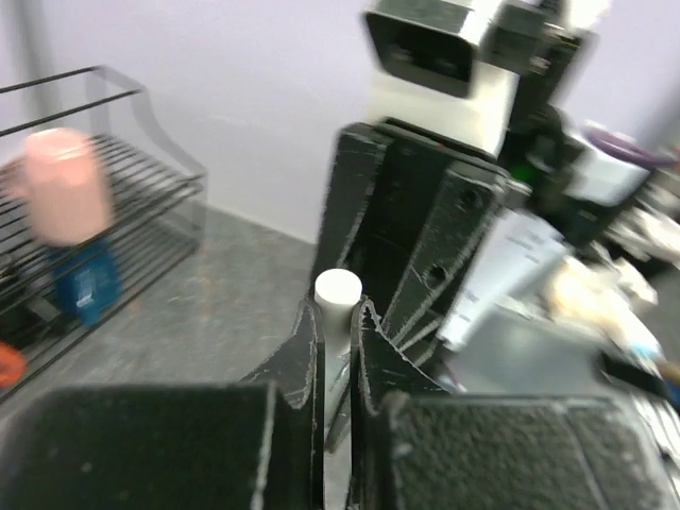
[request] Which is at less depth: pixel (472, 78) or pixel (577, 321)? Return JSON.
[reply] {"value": "pixel (472, 78)"}
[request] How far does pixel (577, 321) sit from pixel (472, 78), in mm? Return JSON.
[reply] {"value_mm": 851}
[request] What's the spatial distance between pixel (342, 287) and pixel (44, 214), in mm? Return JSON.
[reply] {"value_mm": 460}
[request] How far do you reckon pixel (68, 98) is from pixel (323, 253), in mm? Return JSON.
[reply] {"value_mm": 838}
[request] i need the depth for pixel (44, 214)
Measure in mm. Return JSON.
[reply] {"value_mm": 452}
